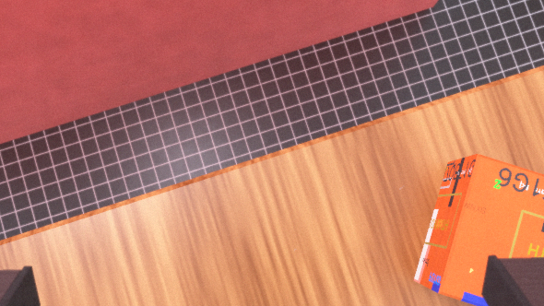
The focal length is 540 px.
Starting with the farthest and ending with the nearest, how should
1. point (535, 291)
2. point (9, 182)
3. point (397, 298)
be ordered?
point (9, 182), point (397, 298), point (535, 291)

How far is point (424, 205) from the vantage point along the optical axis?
204mm

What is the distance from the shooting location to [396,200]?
20.5 cm

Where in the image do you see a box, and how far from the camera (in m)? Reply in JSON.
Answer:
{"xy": [492, 224], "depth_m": 0.171}

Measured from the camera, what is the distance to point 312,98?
109.0cm

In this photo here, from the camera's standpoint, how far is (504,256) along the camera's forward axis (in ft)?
0.557

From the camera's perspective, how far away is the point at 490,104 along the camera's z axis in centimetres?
20.8

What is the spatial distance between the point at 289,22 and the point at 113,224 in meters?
0.766

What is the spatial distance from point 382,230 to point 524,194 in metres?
0.053

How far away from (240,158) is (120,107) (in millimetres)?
265

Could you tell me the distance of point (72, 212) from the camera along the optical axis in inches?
42.25

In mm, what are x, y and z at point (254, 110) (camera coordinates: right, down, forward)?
(-36, -87, 1090)

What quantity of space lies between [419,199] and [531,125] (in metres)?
0.053

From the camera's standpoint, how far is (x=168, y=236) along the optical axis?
20.5cm

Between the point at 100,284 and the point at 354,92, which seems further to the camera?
the point at 354,92

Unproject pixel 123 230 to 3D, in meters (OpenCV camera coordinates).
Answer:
(-0.056, 0.030, 0.205)

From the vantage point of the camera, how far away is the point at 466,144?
20.7 centimetres

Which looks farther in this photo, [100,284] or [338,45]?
[338,45]
